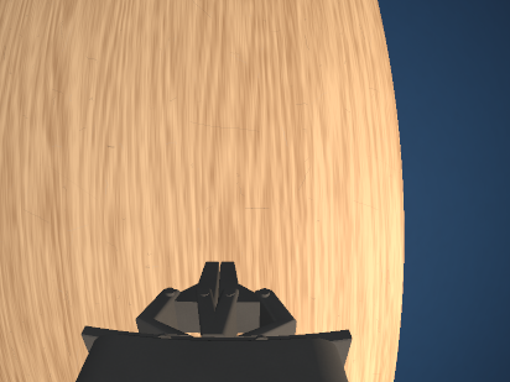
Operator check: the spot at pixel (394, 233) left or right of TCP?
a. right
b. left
a

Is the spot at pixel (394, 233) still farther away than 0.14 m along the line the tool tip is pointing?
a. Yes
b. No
b

